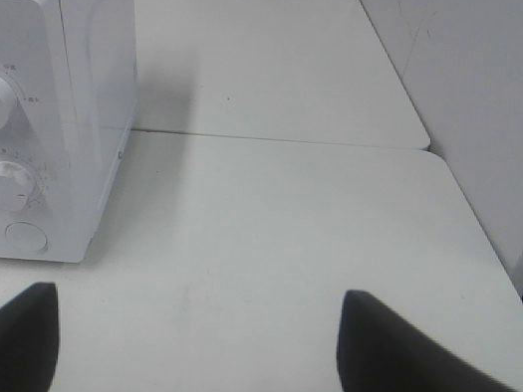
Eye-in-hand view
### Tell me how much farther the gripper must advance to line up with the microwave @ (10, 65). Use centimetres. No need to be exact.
~24 centimetres

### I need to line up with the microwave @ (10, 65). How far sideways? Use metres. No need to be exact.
Left 0.12 metres

